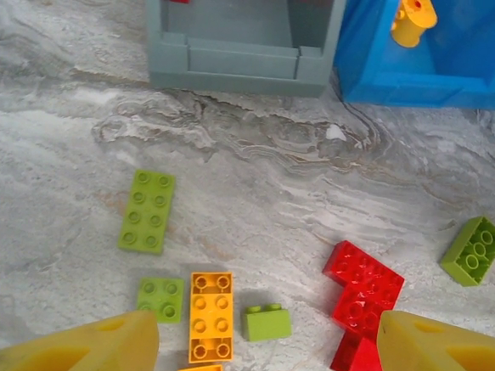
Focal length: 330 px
Is more or less of the green lego at x=467, y=261 found on the photo's left half than on its right half?
A: more B: less
-> B
A crop window starts centred on the image; to move it farther from the green lego at x=467, y=261, should it slide right or left?
A: right B: left
-> B
